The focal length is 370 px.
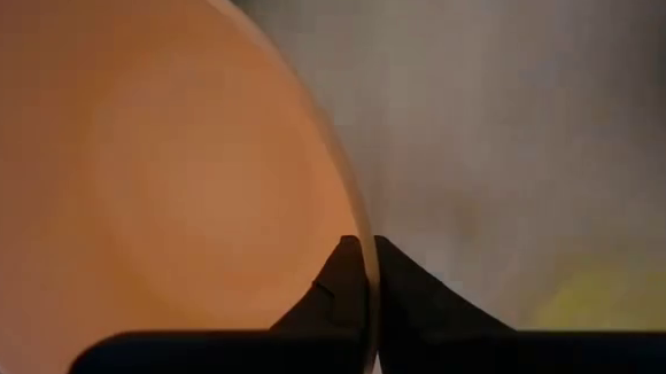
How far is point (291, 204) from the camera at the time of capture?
14.3 cm

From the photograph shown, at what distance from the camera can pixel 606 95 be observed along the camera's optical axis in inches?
8.04

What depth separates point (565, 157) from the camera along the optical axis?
0.210 m

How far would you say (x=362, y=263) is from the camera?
0.085 meters

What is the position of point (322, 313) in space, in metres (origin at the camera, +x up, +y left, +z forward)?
(-0.021, 0.002, 0.062)

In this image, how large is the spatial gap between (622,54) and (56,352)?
0.303 meters

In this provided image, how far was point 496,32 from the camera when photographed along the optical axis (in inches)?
8.32

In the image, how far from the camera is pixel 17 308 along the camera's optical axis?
137 millimetres

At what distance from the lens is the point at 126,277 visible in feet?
0.516

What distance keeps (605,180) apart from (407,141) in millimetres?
114

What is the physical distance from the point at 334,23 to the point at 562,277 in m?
0.203

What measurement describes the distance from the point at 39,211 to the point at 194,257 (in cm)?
6.1

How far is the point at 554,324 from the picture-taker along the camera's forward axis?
21.6cm

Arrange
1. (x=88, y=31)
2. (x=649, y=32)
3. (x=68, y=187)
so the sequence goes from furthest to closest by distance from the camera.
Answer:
(x=649, y=32)
(x=68, y=187)
(x=88, y=31)

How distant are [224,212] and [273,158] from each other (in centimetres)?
3.2

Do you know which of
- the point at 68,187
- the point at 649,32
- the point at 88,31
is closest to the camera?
the point at 88,31

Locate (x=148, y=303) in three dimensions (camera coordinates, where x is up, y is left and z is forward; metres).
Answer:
(-0.049, 0.078, 0.156)

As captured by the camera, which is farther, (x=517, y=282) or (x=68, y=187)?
(x=517, y=282)

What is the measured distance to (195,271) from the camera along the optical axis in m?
0.157

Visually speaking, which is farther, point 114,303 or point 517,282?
point 517,282

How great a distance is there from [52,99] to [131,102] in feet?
0.089

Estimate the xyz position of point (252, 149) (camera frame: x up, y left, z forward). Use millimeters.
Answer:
(14, 30, 140)

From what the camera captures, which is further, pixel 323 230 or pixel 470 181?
pixel 470 181
